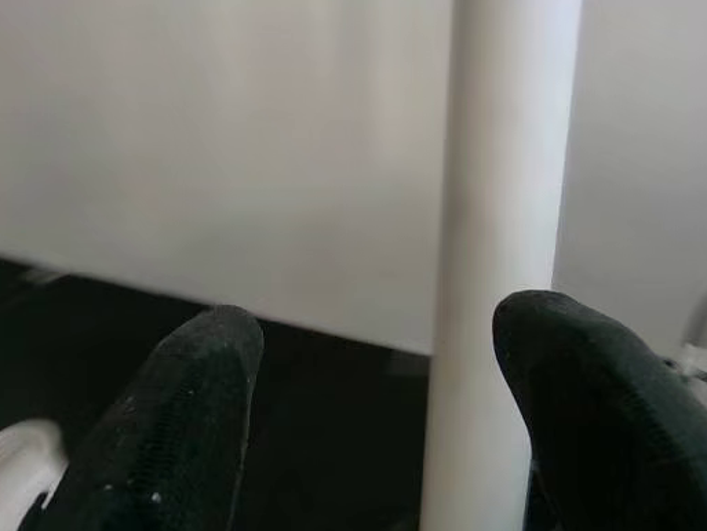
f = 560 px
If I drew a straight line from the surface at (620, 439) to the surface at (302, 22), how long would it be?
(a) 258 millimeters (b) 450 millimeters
b
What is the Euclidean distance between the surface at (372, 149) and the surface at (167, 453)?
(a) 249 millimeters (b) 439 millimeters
b
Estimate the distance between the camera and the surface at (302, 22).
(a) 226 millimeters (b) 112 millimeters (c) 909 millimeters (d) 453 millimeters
d
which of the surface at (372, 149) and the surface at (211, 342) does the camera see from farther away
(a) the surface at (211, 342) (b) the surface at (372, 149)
b
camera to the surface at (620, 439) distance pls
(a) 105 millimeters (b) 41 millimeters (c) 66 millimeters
c
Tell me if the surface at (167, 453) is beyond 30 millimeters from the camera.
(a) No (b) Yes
b
